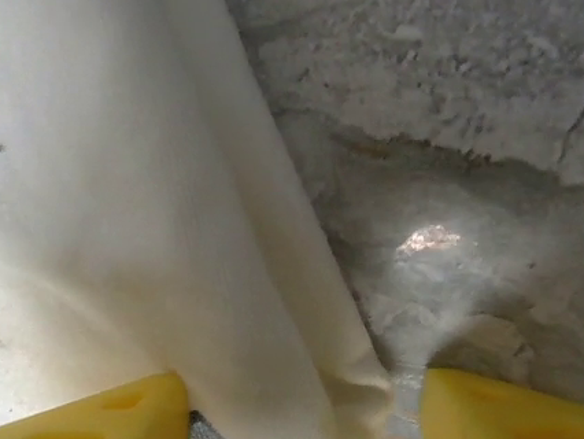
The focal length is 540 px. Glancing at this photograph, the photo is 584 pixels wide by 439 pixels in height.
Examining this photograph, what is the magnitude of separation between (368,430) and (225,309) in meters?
0.036

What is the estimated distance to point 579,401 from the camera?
83 mm

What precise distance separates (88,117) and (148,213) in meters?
0.017

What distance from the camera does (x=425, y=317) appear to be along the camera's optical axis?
0.086 m

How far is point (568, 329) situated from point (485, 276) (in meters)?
0.014

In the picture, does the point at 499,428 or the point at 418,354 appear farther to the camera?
the point at 418,354

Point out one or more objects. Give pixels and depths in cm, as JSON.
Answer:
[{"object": "shirt", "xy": [39, 137], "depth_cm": 8.7}]

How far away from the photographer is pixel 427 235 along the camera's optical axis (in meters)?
0.078

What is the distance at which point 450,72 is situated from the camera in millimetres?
64

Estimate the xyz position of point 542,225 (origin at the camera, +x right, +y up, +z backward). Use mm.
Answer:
(33, -1, -70)

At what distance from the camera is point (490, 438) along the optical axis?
6.8 centimetres

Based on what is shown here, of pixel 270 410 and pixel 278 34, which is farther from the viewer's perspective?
pixel 270 410

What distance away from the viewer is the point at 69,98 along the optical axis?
0.079 meters

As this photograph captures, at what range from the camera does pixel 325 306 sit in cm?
8.7

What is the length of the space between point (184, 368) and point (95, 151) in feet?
0.135

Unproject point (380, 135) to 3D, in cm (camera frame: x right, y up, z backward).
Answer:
(1.2, 1.1, -7.2)

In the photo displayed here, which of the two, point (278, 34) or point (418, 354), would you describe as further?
point (418, 354)

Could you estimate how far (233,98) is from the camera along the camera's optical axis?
0.072 m
